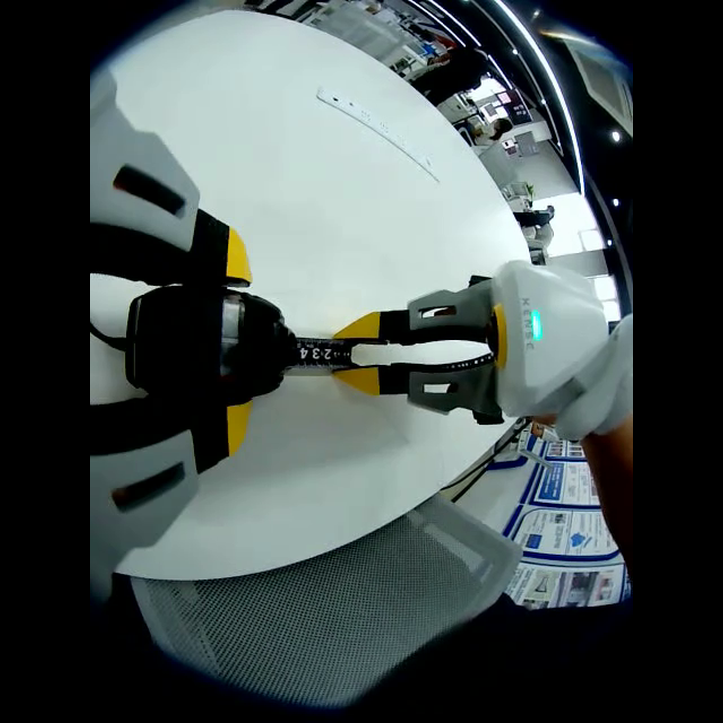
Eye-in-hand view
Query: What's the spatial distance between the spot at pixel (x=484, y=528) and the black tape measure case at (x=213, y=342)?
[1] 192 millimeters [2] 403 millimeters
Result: 2
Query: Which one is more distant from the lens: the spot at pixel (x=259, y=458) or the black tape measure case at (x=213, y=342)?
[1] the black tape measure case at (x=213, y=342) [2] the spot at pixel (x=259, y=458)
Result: 2
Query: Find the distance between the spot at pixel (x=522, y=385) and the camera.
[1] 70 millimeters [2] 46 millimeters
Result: 1
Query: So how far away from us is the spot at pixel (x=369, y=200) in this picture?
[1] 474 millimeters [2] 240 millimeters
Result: 2
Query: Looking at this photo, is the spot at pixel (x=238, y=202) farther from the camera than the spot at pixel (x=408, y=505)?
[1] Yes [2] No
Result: 2
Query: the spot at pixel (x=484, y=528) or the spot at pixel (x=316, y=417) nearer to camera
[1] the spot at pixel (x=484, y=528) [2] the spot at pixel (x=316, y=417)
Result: 2
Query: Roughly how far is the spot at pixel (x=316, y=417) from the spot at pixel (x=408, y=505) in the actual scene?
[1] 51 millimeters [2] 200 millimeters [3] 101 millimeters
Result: 2
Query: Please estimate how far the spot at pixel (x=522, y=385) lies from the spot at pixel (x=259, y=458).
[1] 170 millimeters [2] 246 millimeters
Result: 1
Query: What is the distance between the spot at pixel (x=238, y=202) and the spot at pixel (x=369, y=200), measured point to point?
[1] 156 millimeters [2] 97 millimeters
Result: 1
